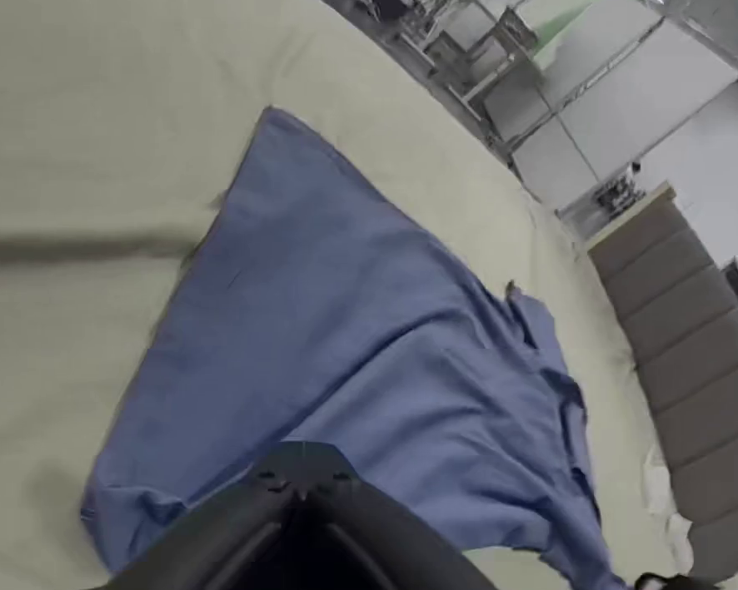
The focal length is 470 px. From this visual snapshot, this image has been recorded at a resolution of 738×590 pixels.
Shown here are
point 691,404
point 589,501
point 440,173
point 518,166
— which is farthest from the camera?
point 518,166

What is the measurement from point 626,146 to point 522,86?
156.3 cm

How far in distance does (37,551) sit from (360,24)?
12.007ft

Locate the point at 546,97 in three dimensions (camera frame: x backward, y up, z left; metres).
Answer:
(-3.665, 1.639, -1.568)

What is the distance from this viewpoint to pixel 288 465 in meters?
0.101

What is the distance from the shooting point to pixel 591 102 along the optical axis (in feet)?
10.617

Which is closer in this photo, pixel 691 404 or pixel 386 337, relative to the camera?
pixel 386 337

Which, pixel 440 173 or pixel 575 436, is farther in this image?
pixel 440 173

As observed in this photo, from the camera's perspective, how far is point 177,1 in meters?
0.477

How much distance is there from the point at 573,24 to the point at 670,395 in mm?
3445

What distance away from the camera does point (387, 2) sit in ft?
11.495

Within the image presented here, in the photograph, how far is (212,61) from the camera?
0.459 metres

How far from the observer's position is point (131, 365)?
0.776ft

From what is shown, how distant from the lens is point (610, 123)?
9.885ft

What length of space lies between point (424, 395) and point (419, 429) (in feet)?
0.110

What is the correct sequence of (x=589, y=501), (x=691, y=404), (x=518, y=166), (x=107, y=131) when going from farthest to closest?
(x=518, y=166)
(x=691, y=404)
(x=589, y=501)
(x=107, y=131)

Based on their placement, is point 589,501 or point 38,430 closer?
point 38,430

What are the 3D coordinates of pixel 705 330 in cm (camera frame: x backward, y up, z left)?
(-110.5, -12.0, -92.5)

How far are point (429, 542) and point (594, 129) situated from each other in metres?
3.687

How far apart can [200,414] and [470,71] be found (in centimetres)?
542.6

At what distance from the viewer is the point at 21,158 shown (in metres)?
0.234

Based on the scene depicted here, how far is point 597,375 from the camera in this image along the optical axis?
907 millimetres

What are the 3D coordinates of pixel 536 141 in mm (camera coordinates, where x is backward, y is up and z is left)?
(-3599, 1219, -1398)
